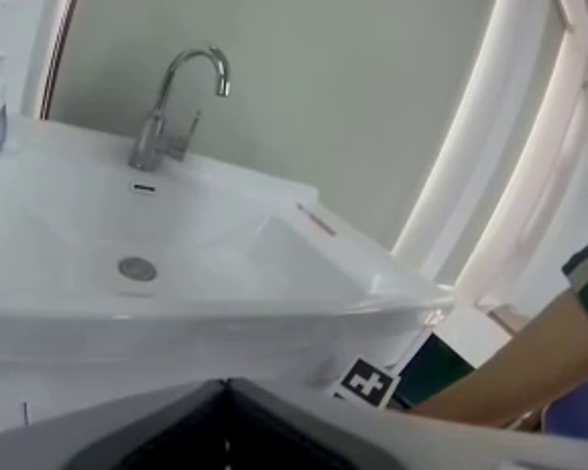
the point at <9, 47>–the faucet seen at <147, 143> distance	32 centimeters.
the point at <291, 200>–the point at <269, 330> distance	59 centimeters.
the point at <157, 19>–the point at <161, 206> distance	47 centimeters.
